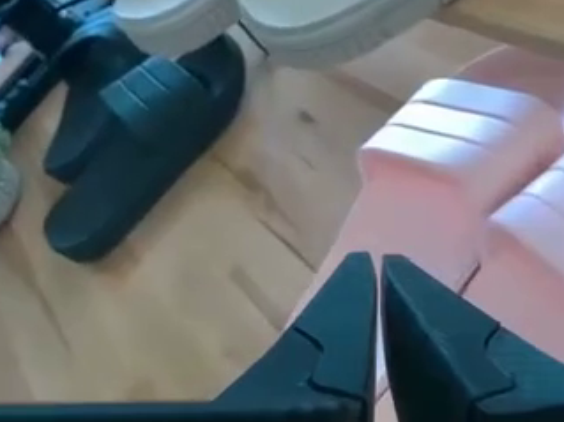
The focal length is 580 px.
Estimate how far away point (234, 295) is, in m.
0.400
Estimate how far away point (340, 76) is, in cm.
45.8
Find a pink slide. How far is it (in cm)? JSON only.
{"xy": [488, 122], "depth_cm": 30.0}
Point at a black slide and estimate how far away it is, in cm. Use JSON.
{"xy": [170, 101], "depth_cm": 46.5}
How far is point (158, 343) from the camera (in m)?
0.412
